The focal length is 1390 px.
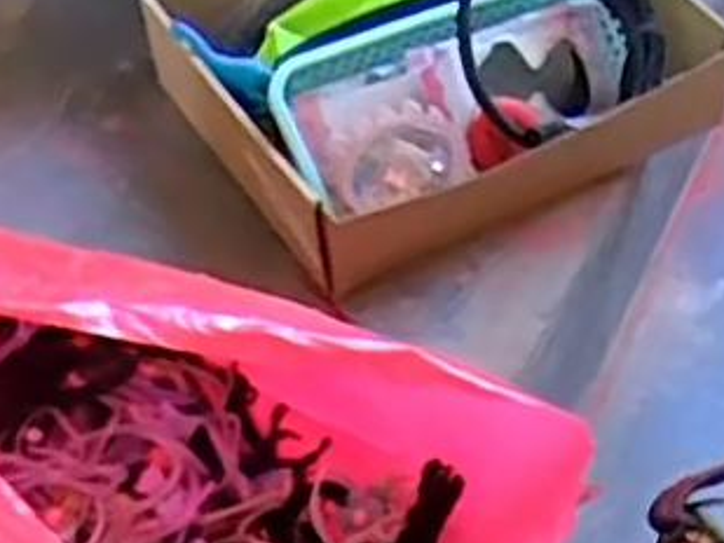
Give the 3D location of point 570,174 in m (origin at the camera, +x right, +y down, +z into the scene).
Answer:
(0.139, -0.065, 0.920)

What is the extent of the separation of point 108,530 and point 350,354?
0.148m

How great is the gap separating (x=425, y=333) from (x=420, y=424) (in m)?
0.213

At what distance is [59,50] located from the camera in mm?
1110

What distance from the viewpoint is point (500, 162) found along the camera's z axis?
0.890 m

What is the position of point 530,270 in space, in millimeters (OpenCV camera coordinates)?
(113, -1, 923)

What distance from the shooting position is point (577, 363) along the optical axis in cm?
98.0

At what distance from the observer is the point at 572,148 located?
2.945ft

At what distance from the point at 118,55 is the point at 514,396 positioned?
61.0cm

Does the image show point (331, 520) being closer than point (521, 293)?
Yes

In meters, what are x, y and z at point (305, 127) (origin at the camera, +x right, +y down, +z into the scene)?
(-0.034, -0.090, 0.879)

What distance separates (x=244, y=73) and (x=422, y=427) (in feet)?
1.191

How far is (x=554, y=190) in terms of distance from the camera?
3.021 feet

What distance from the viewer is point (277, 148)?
898 millimetres

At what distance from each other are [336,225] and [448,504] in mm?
244

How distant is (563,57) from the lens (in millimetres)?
992

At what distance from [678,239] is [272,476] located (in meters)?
0.588

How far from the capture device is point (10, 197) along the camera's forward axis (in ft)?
3.243

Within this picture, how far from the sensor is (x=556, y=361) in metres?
0.954
